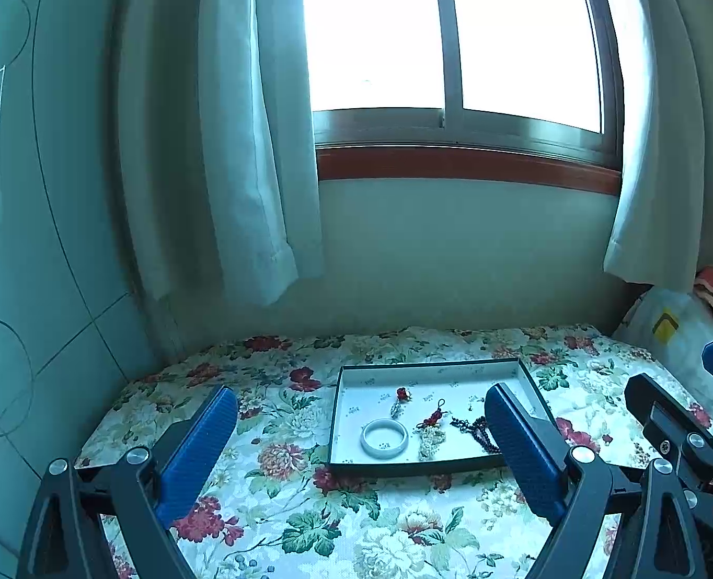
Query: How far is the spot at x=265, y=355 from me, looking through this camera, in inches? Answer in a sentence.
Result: The depth of the spot at x=265, y=355 is 26.9 inches.
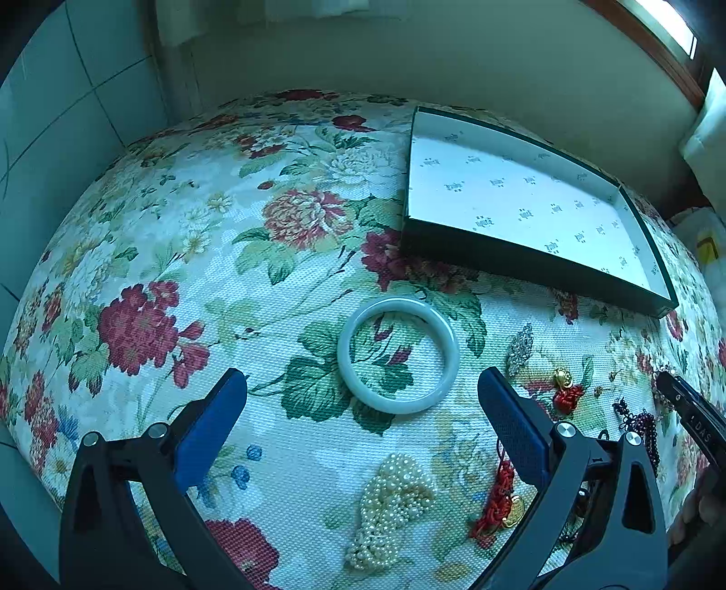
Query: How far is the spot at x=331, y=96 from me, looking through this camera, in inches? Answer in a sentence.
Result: The depth of the spot at x=331, y=96 is 15.8 inches.
